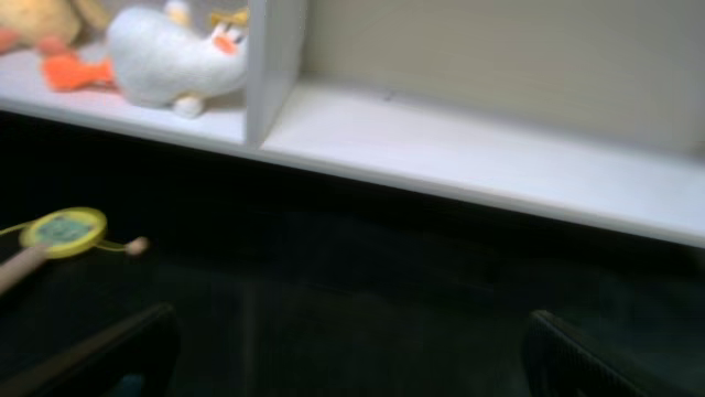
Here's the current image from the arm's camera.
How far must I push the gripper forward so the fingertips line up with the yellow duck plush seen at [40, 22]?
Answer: About 245 millimetres along the axis.
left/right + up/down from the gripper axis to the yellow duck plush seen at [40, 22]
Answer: The gripper should go 255 millimetres left and 64 millimetres up.
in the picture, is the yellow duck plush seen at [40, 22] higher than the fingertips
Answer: Yes.
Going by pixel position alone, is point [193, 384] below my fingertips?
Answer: Yes.
